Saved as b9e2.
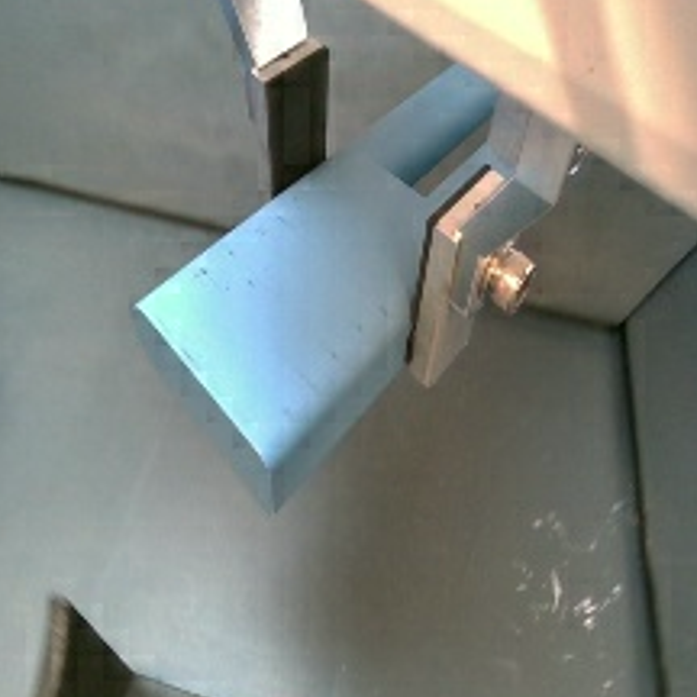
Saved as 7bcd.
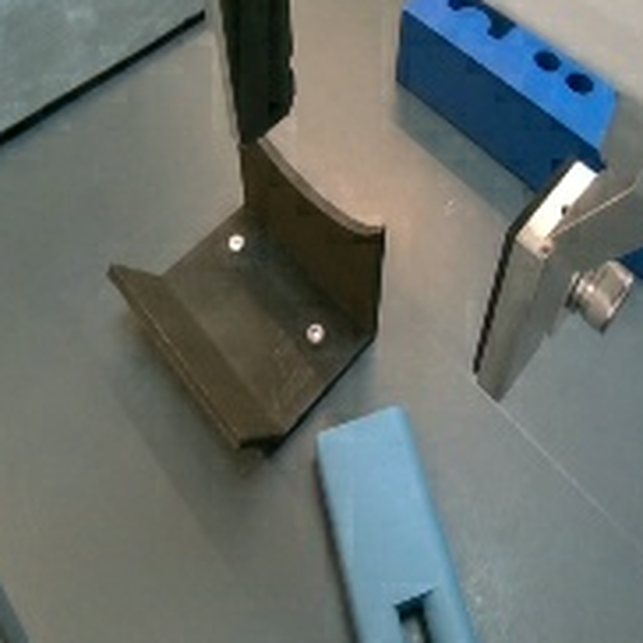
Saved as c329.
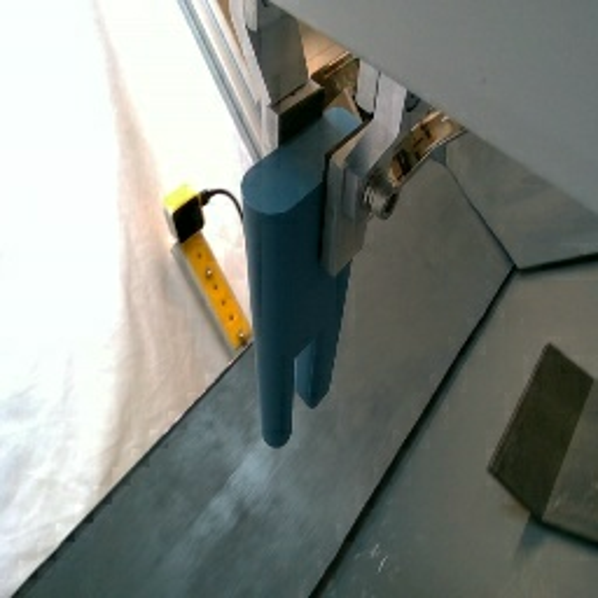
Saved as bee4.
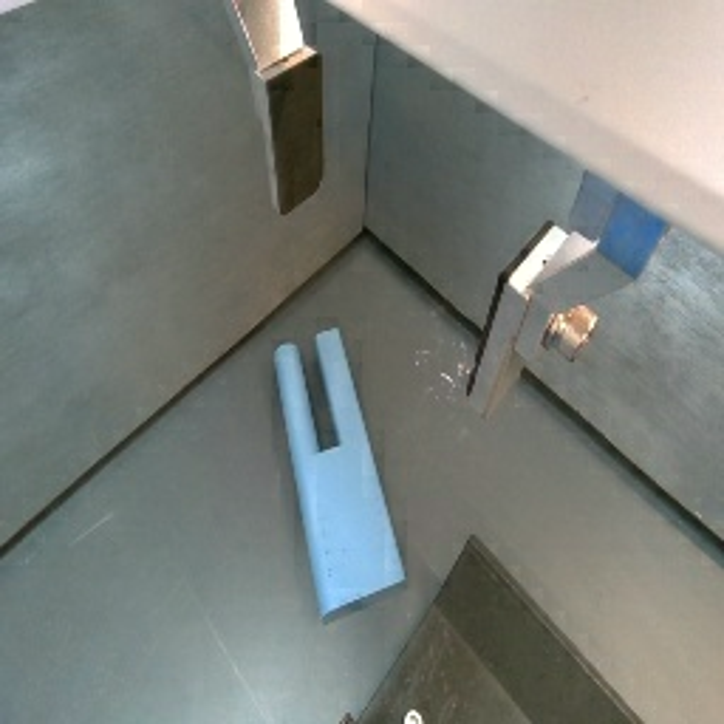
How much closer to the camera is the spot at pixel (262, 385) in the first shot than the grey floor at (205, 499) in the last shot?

193 mm

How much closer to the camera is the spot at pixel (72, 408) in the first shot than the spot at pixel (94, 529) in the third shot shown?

96 mm

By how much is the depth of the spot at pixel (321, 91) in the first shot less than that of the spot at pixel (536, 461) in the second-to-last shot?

136 mm

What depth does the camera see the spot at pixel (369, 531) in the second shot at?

268 mm

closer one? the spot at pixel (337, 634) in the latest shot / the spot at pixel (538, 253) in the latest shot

the spot at pixel (538, 253) in the latest shot

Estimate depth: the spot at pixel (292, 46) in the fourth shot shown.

142 mm

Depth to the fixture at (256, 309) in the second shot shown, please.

344 mm

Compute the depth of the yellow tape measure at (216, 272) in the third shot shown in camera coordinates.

516 mm

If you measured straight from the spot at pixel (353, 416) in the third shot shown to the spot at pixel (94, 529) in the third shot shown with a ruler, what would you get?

285 mm

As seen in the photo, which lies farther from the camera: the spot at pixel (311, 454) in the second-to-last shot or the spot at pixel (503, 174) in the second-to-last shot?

the spot at pixel (503, 174) in the second-to-last shot

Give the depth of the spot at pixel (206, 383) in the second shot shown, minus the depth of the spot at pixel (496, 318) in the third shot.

-177 mm

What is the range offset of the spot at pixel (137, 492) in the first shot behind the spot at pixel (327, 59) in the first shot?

112 mm

